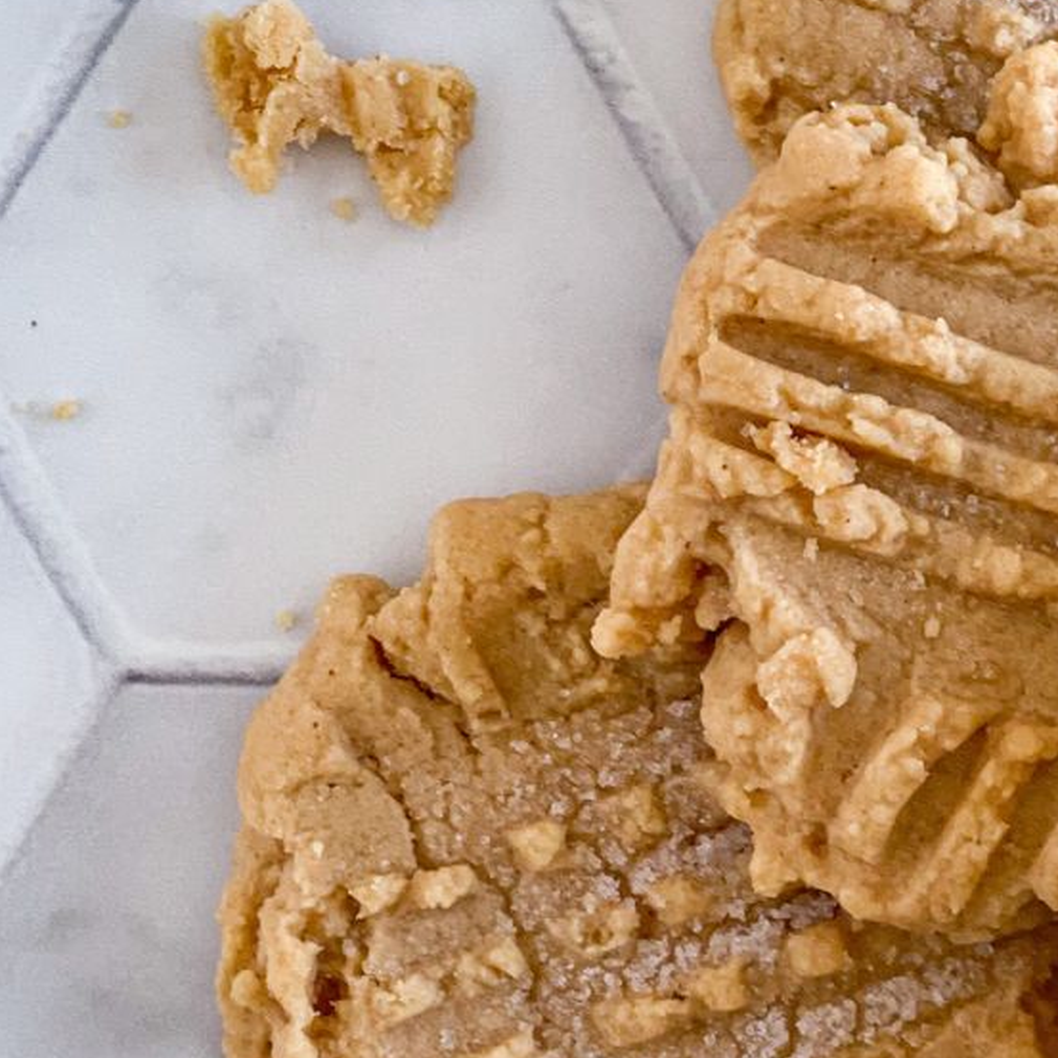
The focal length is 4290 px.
What is the longest measurement of the cookie crumb at pixel 335,102, in inches?
around 0.8 inches

